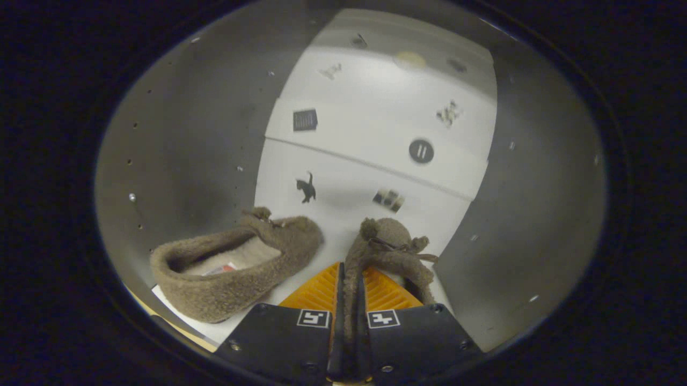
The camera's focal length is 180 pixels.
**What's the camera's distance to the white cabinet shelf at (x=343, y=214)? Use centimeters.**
26

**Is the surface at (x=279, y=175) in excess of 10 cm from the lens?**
yes

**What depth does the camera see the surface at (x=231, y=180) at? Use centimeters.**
20

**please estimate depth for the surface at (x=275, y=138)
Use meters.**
0.23

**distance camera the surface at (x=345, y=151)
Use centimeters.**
23

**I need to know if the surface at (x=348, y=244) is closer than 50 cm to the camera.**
yes

